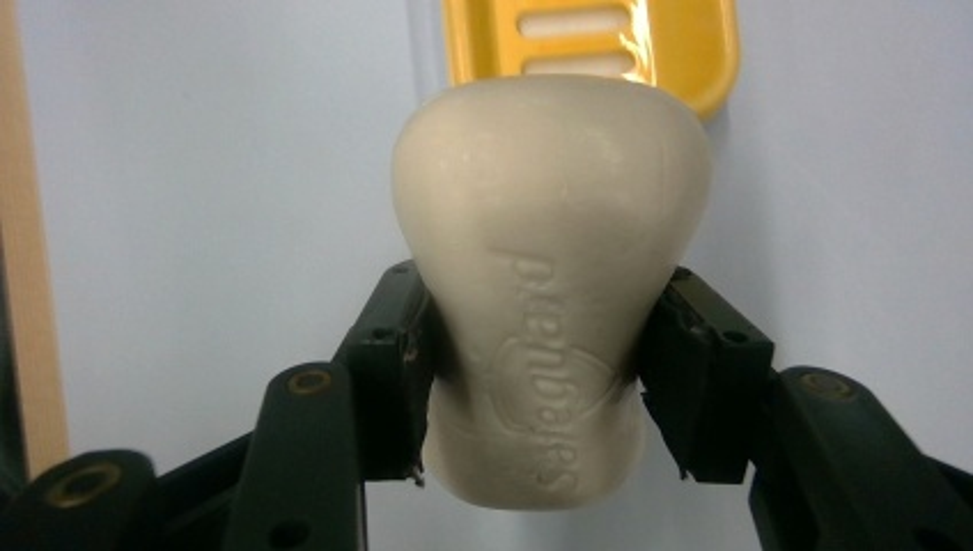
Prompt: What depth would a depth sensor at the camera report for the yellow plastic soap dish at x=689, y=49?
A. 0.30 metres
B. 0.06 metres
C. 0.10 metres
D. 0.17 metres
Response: D.

